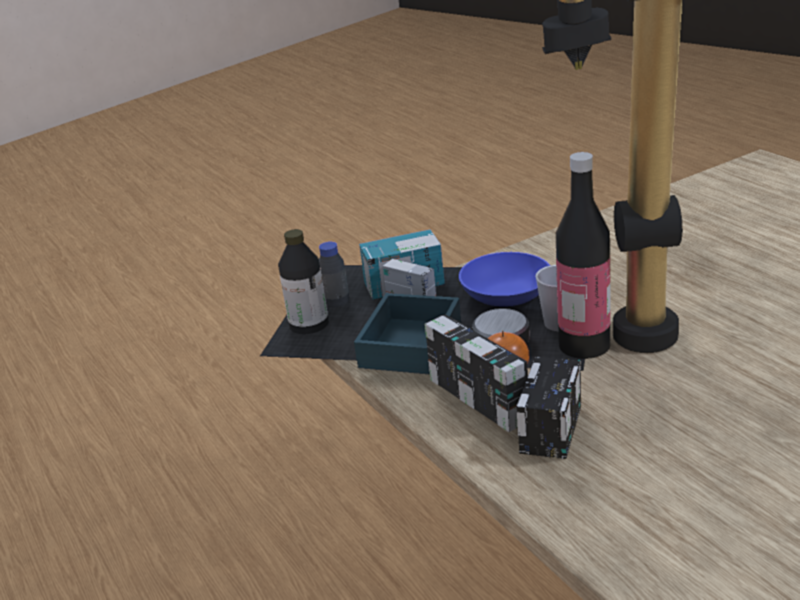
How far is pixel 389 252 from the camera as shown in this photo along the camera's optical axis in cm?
166.5

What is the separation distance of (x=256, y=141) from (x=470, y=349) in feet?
10.13

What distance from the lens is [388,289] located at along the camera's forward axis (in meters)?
1.65

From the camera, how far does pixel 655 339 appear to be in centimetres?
144.5

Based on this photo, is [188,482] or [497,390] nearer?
[497,390]

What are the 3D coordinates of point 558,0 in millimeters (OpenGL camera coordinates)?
(272, 515, -1721)

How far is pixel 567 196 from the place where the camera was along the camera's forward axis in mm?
3431

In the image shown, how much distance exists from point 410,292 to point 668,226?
44.1 cm

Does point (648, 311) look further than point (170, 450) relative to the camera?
No

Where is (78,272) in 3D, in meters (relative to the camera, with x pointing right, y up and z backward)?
(-1.063, 0.091, -3.311)

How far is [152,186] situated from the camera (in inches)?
154.46

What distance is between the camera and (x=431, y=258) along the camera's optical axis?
1.68m

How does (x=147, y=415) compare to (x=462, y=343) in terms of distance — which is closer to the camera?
(x=462, y=343)

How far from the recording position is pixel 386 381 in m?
1.47

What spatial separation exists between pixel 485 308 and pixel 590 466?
429 millimetres

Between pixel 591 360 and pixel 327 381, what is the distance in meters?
1.22

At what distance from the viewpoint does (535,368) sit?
1323mm
